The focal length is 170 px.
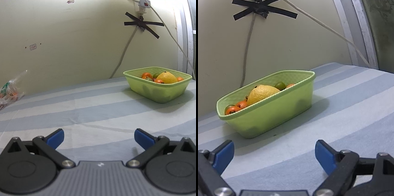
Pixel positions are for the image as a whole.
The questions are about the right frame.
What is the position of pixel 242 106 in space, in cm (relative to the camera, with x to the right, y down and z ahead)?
(-8.4, 1.4, 25.9)

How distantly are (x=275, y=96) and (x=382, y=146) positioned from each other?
149 mm

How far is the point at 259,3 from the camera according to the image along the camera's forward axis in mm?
454

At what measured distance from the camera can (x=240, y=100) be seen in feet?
1.212

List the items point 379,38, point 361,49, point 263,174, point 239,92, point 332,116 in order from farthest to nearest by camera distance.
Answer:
point 361,49, point 379,38, point 239,92, point 332,116, point 263,174

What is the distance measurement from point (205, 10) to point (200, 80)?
22.4 cm

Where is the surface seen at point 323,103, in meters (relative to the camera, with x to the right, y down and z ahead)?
(0.046, 0.009, 0.285)

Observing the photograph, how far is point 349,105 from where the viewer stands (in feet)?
0.820

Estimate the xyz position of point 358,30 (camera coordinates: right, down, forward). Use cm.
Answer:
(21.2, -22.1, 51.2)

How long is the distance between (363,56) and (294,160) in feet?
1.584

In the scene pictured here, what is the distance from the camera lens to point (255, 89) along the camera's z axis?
0.862 feet

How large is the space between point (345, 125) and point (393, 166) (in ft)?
0.432

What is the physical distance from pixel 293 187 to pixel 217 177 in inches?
3.93

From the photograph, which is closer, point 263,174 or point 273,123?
point 263,174

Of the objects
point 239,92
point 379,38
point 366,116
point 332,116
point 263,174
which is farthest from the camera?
point 379,38

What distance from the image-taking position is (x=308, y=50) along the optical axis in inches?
21.27

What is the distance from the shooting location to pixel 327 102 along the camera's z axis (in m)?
0.282

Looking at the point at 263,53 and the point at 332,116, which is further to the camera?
the point at 263,53

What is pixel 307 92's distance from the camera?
26.7cm

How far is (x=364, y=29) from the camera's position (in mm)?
493

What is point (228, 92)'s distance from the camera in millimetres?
515

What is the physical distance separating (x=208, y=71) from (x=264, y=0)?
0.920 ft

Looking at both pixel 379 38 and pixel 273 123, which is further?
pixel 379 38
